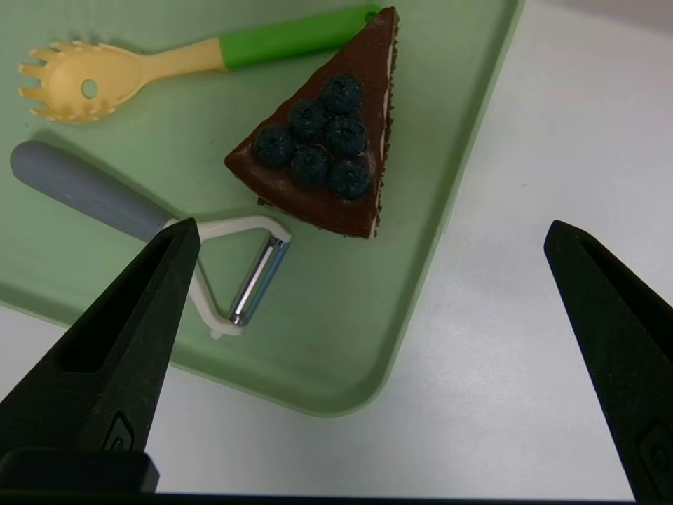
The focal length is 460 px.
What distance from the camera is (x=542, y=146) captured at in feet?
0.718

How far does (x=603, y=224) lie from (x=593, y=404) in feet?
0.305

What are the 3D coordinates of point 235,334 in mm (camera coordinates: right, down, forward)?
(-53, 43, 238)

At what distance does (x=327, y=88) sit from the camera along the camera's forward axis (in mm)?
176

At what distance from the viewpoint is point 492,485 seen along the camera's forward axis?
0.806 ft

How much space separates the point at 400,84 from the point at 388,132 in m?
0.027

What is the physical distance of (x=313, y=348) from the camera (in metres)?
0.243

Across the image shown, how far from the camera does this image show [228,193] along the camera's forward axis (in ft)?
0.768

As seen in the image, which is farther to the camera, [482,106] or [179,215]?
[179,215]

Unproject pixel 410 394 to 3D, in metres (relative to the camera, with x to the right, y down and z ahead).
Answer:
(0.039, 0.076, 0.243)

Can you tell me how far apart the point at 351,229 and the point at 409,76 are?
85 mm

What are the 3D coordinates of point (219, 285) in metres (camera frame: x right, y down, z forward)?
(-0.063, 0.018, 0.241)

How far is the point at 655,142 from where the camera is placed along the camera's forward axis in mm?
214

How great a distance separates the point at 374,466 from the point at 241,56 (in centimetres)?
22.3

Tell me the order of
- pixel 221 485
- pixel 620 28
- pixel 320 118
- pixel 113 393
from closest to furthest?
1. pixel 113 393
2. pixel 320 118
3. pixel 620 28
4. pixel 221 485

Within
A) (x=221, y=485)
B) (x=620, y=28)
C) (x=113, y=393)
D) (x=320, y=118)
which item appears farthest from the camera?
(x=221, y=485)

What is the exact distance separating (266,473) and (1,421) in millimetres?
220

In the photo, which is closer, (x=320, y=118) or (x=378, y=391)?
(x=320, y=118)

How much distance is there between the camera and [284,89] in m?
0.224

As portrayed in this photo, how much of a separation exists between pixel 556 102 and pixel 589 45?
2.8 centimetres

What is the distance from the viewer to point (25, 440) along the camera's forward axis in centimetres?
6.0

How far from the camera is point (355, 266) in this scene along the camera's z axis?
23.4 centimetres

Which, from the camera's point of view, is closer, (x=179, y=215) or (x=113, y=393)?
(x=113, y=393)
